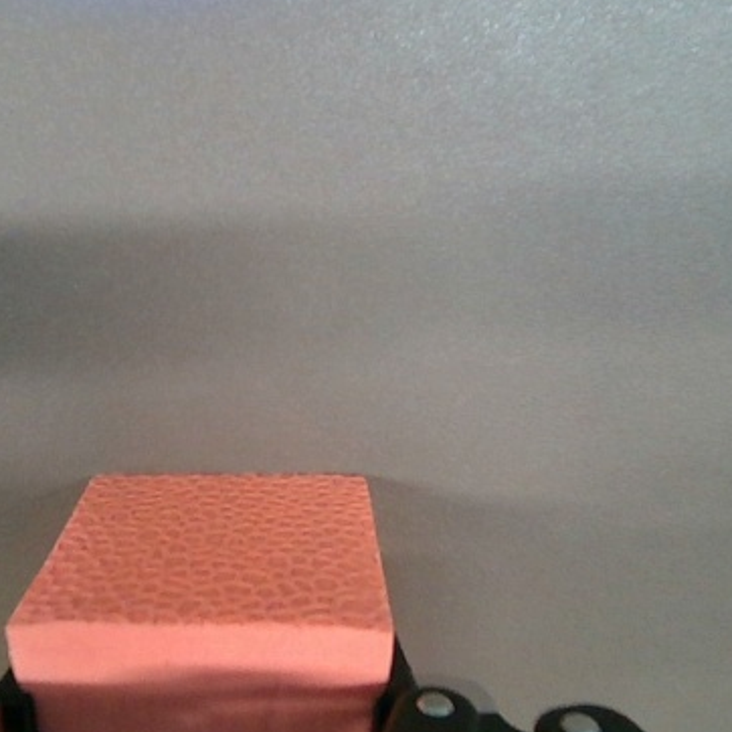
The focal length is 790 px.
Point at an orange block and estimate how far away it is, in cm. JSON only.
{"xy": [201, 629], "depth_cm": 11.8}
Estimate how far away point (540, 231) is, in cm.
15.7
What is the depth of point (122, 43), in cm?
14.8
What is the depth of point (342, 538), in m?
0.145
